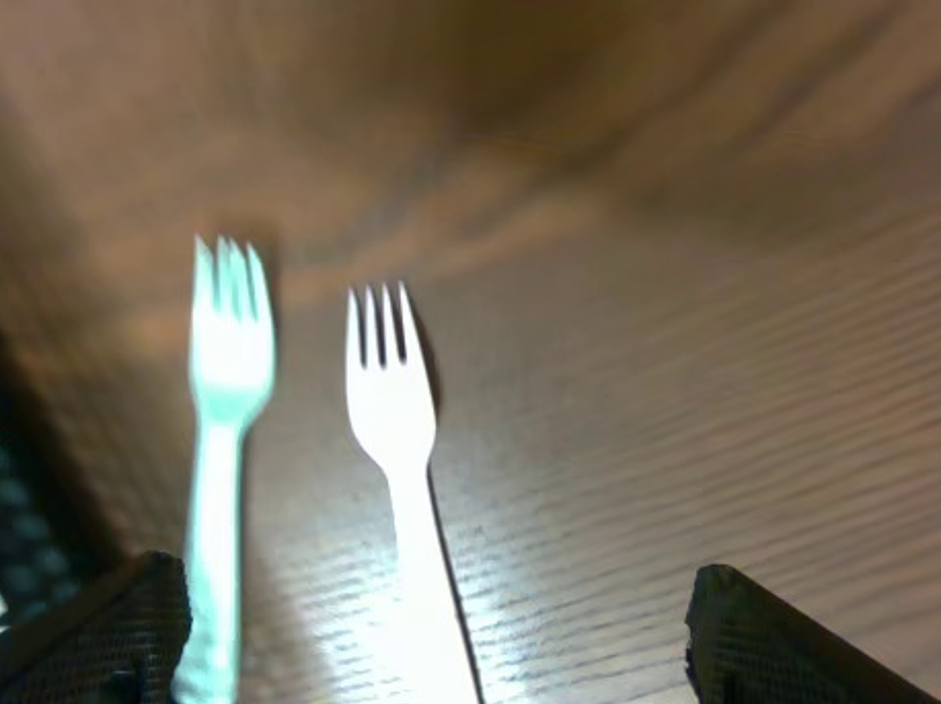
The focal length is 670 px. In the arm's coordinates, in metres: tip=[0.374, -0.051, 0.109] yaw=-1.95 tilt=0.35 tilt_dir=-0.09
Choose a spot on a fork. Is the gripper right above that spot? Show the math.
Fork: at (387, 382)
Going straight down, the gripper lands at: (474, 444)
Gap right in the image ≈ -0.027 m
Gap up in the image ≈ 0.019 m
Image right, in the arm's axes = (cos(yaw), sin(yaw)) = (cos(-1.95), sin(-1.95)) = (-0.370, -0.929)
Image up, in the arm's axes = (-sin(yaw), cos(yaw)) = (0.929, -0.370)
Move = gap right × image right + gap up × image up = -0.027 × (-0.370, -0.929) + 0.019 × (0.929, -0.370) = (0.028, 0.018) m
New position = tip + move = (0.374, -0.051) + (0.028, 0.018) = (0.402, -0.033) m
Distance to move = √(0.028² + 0.018²) = 0.033 m
Lined up (within 0.02 m)? 0.033 ≥ 0.02, so no
